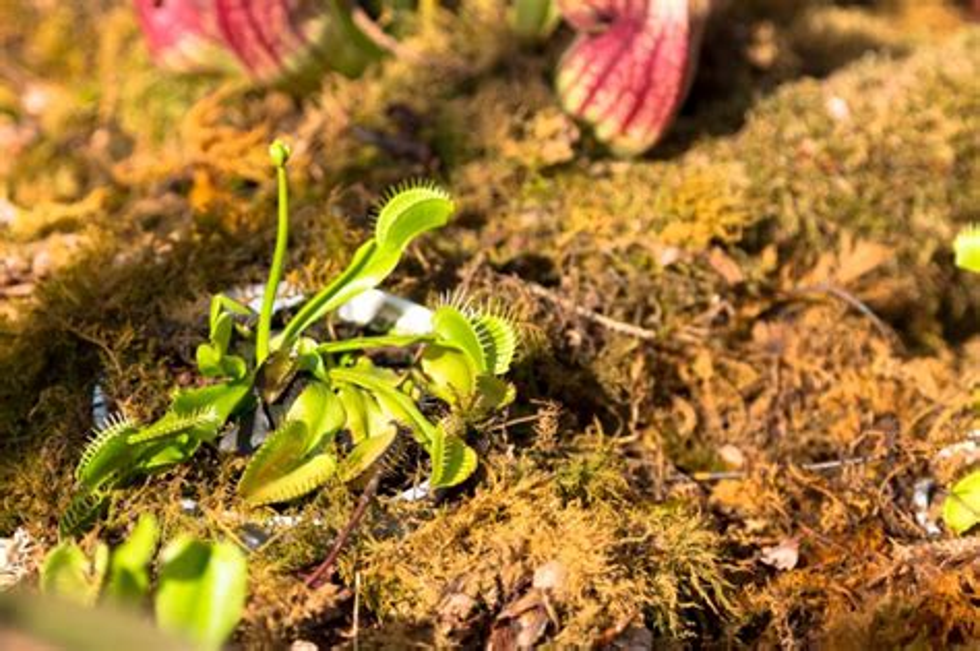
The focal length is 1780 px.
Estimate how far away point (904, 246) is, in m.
0.565
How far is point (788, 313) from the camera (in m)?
0.540
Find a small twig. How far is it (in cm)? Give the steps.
Pixel: (805, 466)
Opposite edges: (670, 478), (885, 457)
Size in the image = sqrt((885 - 670)^2 + (478 - 457)^2) = 216 px
Real size ≈ 5.8 cm
Depth = focal length * real size / size in the image = 1780 * 5.8 / 216 = 47.8 cm
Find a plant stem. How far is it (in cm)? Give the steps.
Pixel: (278, 253)
Opposite edges: (261, 362), (286, 147)
Size in the image = sqrt((286 - 261)^2 + (362 - 147)^2) = 216 px
Real size ≈ 5.0 cm
Depth = focal length * real size / size in the image = 1780 * 5.0 / 216 = 41.2 cm
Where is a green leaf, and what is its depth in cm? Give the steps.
Pixel: (375, 253)
Opposite edges: (273, 346), (443, 191)
Size in the image = sqrt((443 - 273)^2 + (346 - 191)^2) = 230 px
Real size ≈ 5.6 cm
Depth = focal length * real size / size in the image = 1780 * 5.6 / 230 = 43.3 cm
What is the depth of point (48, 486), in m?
0.434
